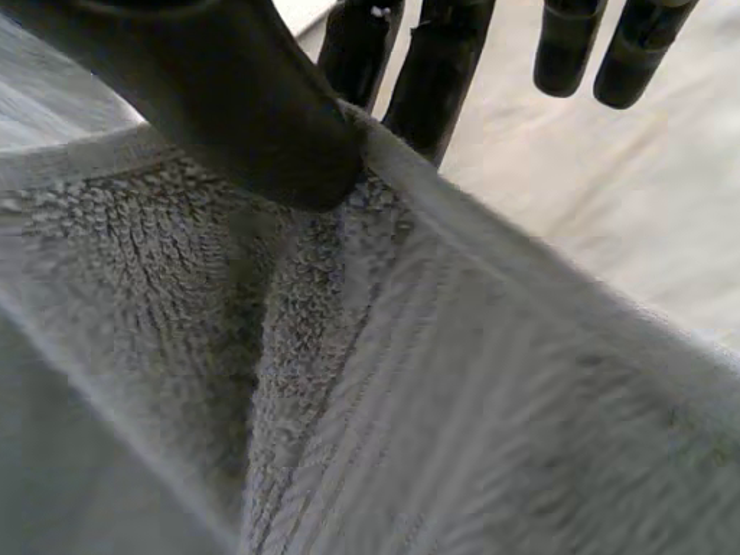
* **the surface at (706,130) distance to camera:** 26.0 inches
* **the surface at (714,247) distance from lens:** 24.3 inches
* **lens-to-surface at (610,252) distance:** 25.7 inches
